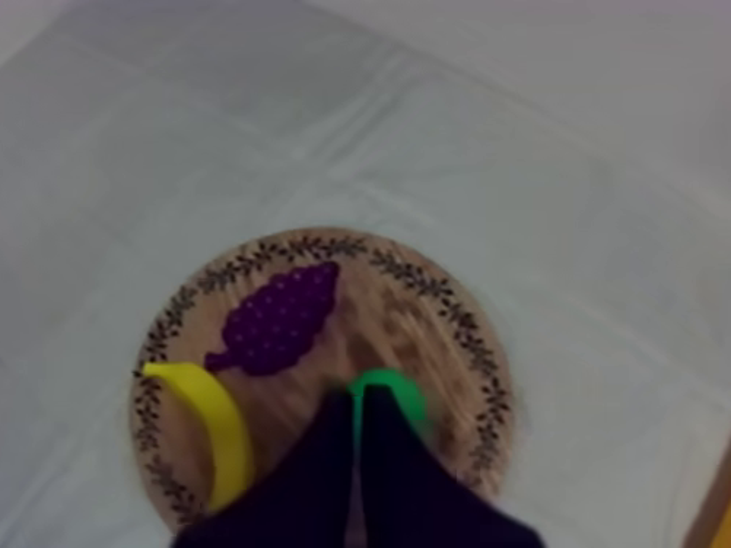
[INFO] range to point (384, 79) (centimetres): 61
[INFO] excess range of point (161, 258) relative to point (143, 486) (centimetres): 10
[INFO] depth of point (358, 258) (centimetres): 49
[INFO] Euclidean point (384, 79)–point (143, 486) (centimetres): 48
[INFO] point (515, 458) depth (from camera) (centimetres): 43
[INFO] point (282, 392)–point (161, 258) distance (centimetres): 17
